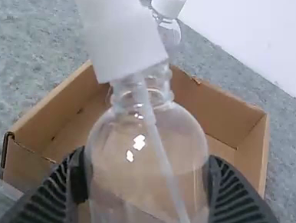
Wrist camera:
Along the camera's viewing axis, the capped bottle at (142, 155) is 4.6 inches out.
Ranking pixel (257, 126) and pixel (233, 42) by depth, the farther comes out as pixel (233, 42).
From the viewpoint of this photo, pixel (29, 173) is 9.1 inches away.
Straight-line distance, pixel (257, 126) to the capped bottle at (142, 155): 9.4 inches.
